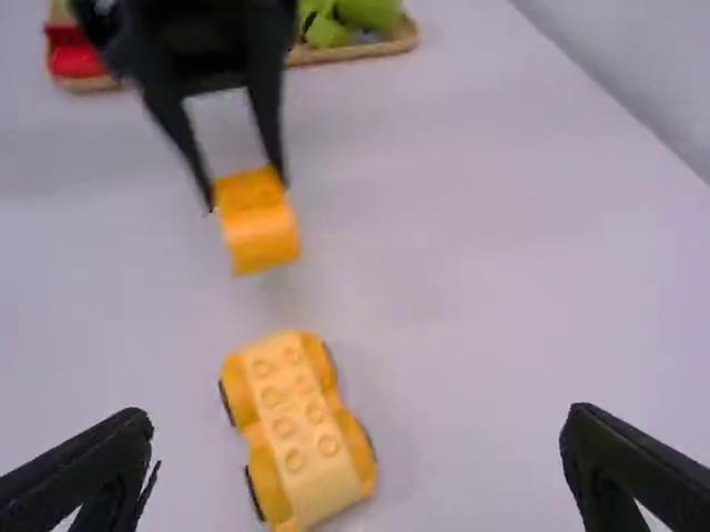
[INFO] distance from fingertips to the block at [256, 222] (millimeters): 123
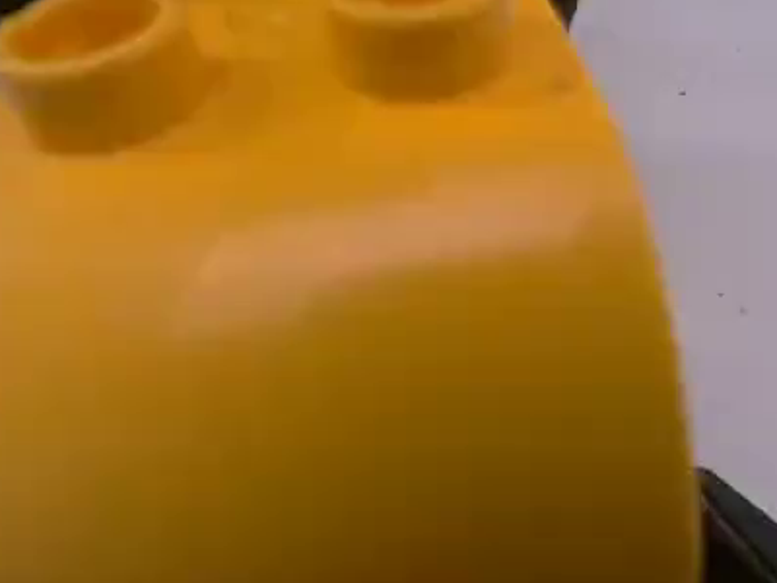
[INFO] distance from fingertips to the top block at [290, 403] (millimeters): 64
